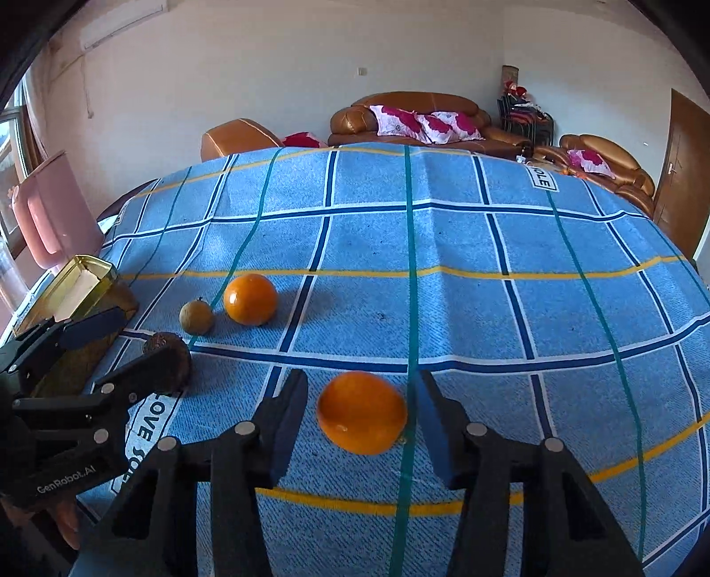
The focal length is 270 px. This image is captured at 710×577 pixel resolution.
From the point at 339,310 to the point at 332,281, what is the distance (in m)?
0.031

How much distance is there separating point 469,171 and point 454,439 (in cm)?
26.0

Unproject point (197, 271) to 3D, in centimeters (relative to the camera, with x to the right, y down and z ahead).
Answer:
(-15.7, -3.3, 23.2)

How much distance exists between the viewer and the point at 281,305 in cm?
19.2

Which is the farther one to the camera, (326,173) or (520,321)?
(326,173)

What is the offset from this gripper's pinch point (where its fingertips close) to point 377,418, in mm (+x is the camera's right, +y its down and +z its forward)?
(7, 8, -28)

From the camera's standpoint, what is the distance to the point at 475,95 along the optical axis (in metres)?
2.560

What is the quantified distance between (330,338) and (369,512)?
104 mm

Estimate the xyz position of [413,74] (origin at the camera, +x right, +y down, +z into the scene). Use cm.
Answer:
(60.6, -251.3, 212.7)

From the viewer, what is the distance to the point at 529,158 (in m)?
2.156

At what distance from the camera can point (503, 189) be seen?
9.02 inches

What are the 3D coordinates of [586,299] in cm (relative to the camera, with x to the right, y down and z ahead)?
(18.1, -0.5, 16.0)

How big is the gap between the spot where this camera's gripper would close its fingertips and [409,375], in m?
0.031

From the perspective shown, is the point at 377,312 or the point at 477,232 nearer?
the point at 377,312

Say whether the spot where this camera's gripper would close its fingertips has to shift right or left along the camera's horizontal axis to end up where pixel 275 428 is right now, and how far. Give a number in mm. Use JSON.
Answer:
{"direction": "left", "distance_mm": 27}

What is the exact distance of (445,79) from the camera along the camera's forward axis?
7.476ft

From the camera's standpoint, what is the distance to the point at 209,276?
0.226 meters

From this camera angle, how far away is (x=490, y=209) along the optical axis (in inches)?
8.86

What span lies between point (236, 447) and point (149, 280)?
270mm

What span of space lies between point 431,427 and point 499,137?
3.338 metres

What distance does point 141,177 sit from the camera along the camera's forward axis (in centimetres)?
159.5

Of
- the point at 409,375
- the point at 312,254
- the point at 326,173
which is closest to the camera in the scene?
the point at 409,375

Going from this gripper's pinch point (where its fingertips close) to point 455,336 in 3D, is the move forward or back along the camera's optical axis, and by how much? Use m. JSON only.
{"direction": "forward", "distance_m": 0.028}

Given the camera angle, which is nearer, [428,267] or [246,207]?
[428,267]

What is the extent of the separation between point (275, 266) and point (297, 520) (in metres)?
0.189

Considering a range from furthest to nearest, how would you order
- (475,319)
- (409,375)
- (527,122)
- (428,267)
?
(527,122)
(428,267)
(475,319)
(409,375)

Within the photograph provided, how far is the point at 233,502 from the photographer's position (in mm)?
47
